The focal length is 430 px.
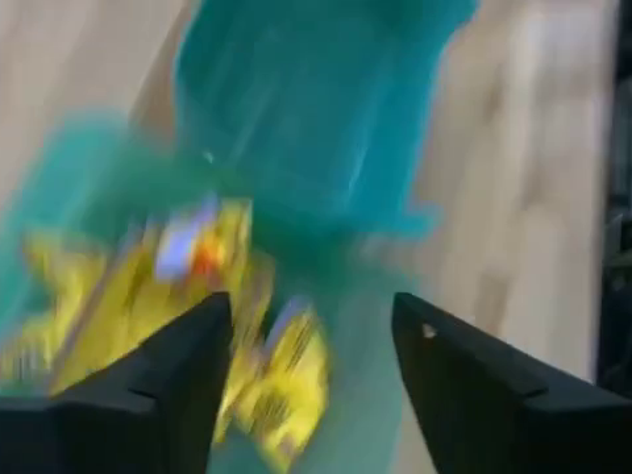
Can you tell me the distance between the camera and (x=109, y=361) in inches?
6.54

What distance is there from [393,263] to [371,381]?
0.263 feet

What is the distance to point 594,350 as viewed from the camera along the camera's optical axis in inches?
15.09

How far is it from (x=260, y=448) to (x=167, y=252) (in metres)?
0.116

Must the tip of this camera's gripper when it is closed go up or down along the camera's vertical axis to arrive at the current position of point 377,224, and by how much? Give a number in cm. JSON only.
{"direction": "up", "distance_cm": 2.7}

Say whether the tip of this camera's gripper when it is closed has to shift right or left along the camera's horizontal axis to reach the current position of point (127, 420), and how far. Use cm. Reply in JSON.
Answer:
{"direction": "left", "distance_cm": 2.1}

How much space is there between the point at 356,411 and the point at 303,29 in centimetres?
26.0

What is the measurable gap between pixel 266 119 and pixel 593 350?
33.7cm

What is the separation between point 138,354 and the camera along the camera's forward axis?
6.9 cm

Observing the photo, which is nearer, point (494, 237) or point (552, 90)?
point (494, 237)

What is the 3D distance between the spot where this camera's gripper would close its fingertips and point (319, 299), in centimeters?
15.9

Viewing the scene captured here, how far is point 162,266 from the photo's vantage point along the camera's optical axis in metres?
0.166

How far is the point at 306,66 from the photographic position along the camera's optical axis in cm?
29.9

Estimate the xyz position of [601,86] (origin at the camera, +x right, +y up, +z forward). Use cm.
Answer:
(30.4, 16.1, 48.3)

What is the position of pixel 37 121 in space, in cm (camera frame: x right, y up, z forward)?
(-14.7, 6.1, 21.2)

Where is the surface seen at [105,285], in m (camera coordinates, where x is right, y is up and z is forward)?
(-0.087, -0.020, 0.169)

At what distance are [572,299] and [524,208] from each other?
88 millimetres

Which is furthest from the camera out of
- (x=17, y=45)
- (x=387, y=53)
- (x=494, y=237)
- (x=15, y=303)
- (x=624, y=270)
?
(x=624, y=270)

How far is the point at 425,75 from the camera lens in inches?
11.25

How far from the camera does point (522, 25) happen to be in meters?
0.439

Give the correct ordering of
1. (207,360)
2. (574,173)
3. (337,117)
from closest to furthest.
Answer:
(207,360)
(337,117)
(574,173)

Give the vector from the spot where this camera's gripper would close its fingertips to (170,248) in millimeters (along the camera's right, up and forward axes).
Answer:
(-59, 15, 57)

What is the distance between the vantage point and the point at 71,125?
21.8 cm

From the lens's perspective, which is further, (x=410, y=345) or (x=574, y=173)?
(x=574, y=173)

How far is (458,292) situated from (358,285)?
0.089 metres

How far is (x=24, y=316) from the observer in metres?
0.160

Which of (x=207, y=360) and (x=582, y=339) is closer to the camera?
(x=207, y=360)
